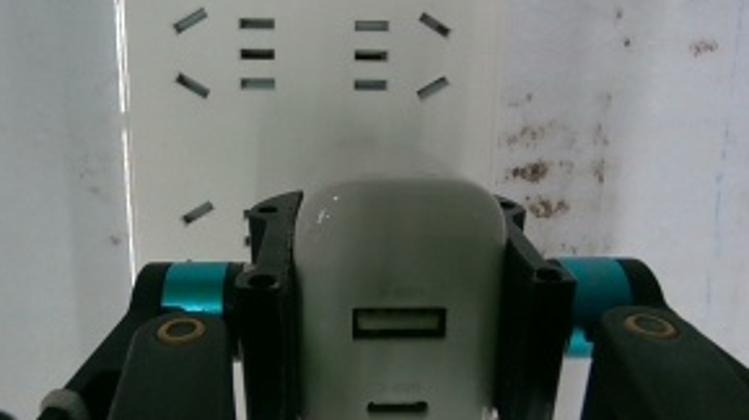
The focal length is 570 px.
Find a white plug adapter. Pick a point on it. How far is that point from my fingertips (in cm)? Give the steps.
Where the fingertips would meet: at (370, 273), depth ≈ 11.2 cm
White plug adapter: at (400, 237), depth ≈ 8.6 cm
Ahead = object depth - fingertip depth = 8.6 - 11.2 = -2.6 cm
Right of the fingertips ≈ 0.3 cm
Down from the fingertips ≈ -0.7 cm
Distance = √(ahead² + right² + down²) = √((-2.6)² + 0.3² + (-0.7)²) = 2.7 cm
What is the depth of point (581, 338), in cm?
8.7
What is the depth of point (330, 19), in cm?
12.3
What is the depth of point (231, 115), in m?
0.126
